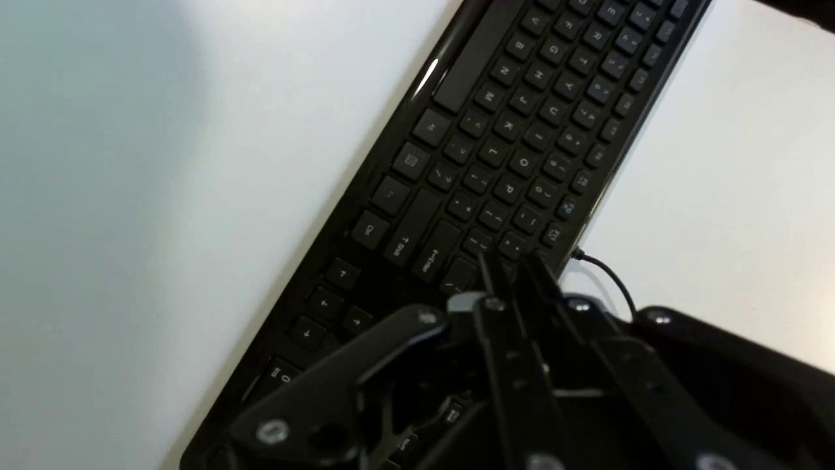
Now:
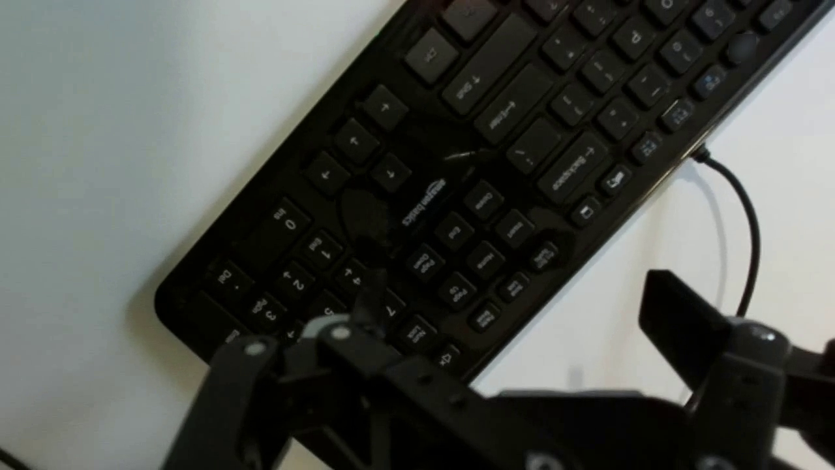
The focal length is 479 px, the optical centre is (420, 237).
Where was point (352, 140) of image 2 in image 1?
[323, 302]
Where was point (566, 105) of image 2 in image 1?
[474, 244]
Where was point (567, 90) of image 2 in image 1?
[472, 233]
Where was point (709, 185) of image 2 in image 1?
[592, 272]
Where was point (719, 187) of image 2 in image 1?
[599, 272]
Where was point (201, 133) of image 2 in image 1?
[200, 321]
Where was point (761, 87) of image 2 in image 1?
[606, 197]
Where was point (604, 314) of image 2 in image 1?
hidden
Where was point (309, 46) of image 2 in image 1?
[275, 237]
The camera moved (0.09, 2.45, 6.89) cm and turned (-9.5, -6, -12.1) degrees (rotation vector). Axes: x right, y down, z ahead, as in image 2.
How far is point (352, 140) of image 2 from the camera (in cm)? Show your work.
Same point in image 1: (323, 302)
Lens distortion: small
Without the rotation = (323, 302) rotated by (9.5, 6, 12.1) degrees = (372, 206)
Shift in y = 206 - 140 = 66 px
Pixels from centre = 206 - 237 = -31 px
Depth = (focal length · move down - pixels from centre · move ahead) / shift = (479 · 2.45 - (-31) · 6.89) / 66 = (1173.55 - (-213.59)) / 66 = 1387.14 / 66 = 21.0 cm
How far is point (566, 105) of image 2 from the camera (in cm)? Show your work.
Same point in image 1: (474, 244)
Lens distortion: small
Without the rotation = (474, 244) rotated by (9.5, 6, 12.1) degrees = (532, 181)
Shift in y = 181 - 105 = 76 px
Pixels from centre = 181 - 237 = -56 px
Depth = (focal length · move down - pixels from centre · move ahead) / shift = (479 · 2.45 - (-56) · 6.89) / 76 = (1173.55 - (-385.84)) / 76 = 1559.39 / 76 = 20.5 cm
